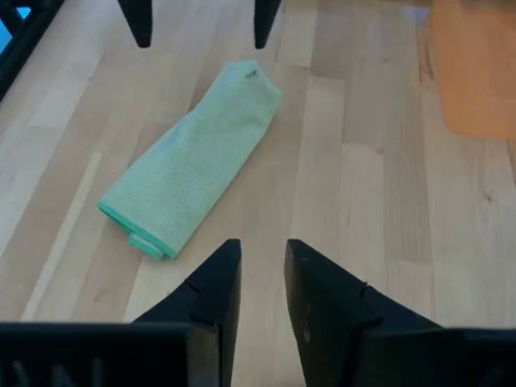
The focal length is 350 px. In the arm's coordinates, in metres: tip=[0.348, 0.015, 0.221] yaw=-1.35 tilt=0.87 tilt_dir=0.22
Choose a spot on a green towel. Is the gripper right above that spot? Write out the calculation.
Green towel: pixel (166, 192)
Where the gripper would land: (246, 347)
Offset right in the picture ≈ -0.079 m
Offset up in the picture ≈ 0.143 m
Picture right, in the arm's axes = (cos(yaw), sin(yaw)) = (cos(-1.35), sin(-1.35)) = (0.219, -0.976)
Picture up, in the arm's axes = (-sin(yaw), cos(yaw)) = (0.976, 0.219)
Move = offset right * picture right + offset up * picture up = -0.079 * (0.219, -0.976) + 0.143 * (0.976, 0.219) = (0.122, 0.108) m
Goal = tip + move = (0.348, 0.015) + (0.122, 0.108) = (0.470, 0.123) m
Length of the move = sqrt(0.122^2 + 0.108^2) = 0.163 m
Lined up (within 0.02 m)? 0.163 >= 0.02, so no
